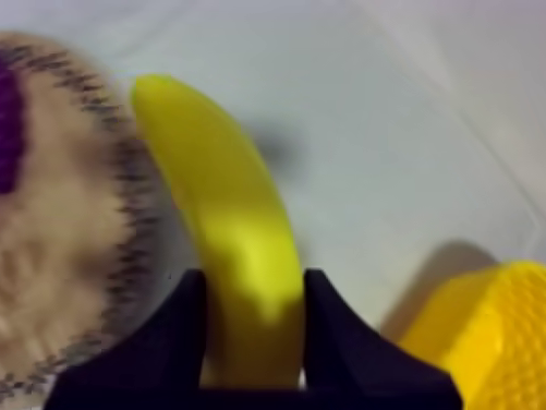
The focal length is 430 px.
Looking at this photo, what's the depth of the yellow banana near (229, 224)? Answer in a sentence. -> The yellow banana near (229, 224) is at a depth of 12.1 cm.
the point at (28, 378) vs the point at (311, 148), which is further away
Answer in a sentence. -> Comparing how far the point at (28, 378) and the point at (311, 148) are from the camera, the farther is the point at (311, 148).
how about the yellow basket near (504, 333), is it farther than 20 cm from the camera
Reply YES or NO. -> YES
